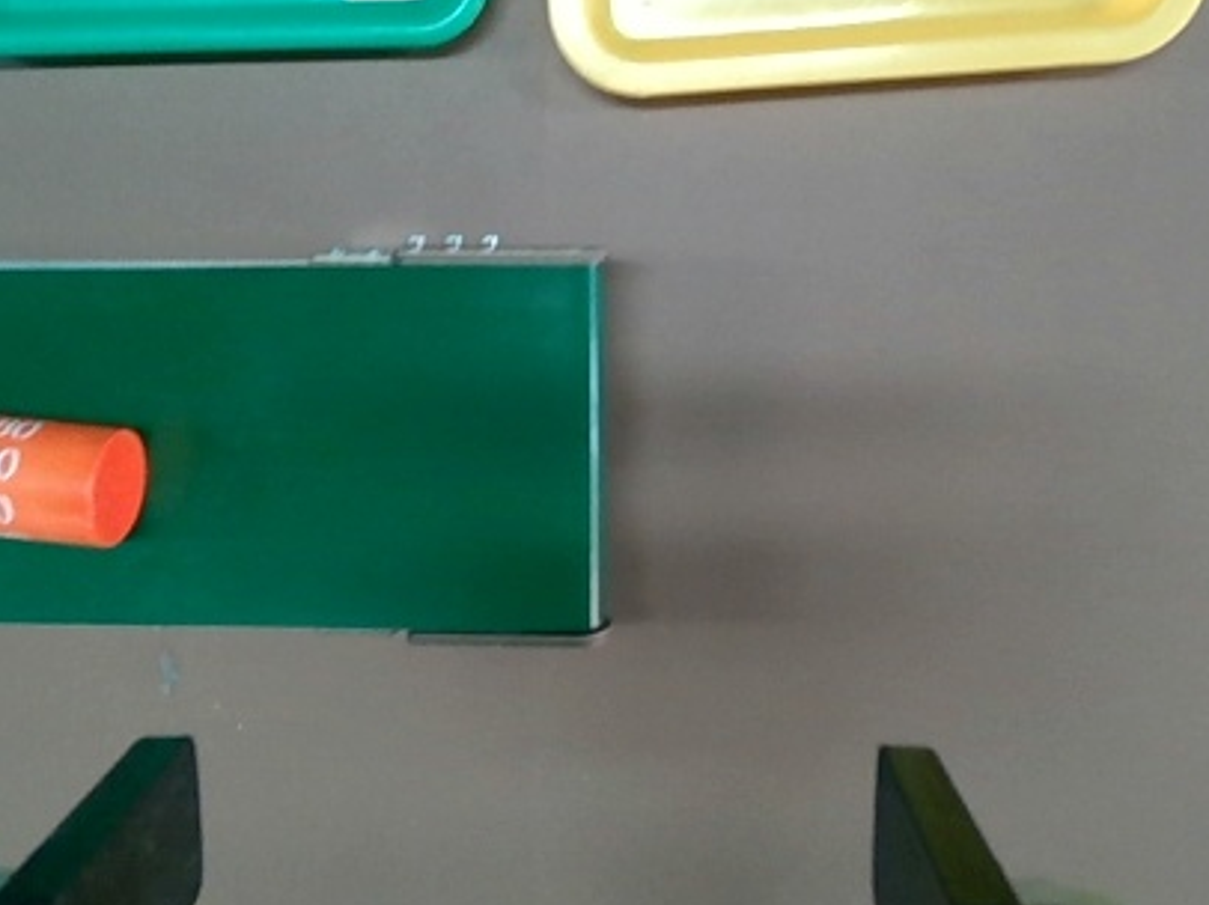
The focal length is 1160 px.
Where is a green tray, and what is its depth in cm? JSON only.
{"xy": [367, 433], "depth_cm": 45.8}
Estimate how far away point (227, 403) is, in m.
0.458
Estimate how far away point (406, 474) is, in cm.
46.0
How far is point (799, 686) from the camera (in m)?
0.536
